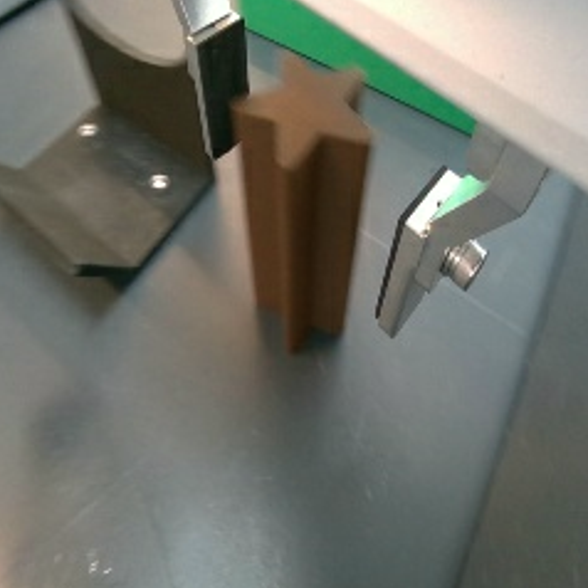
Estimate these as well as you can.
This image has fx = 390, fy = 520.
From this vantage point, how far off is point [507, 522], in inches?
about 6.3 inches
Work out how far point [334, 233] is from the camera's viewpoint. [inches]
about 6.5 inches
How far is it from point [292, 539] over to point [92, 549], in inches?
about 3.5 inches
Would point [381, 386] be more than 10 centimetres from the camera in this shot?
yes
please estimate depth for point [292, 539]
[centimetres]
about 17.2 centimetres
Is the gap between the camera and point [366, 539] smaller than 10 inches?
yes
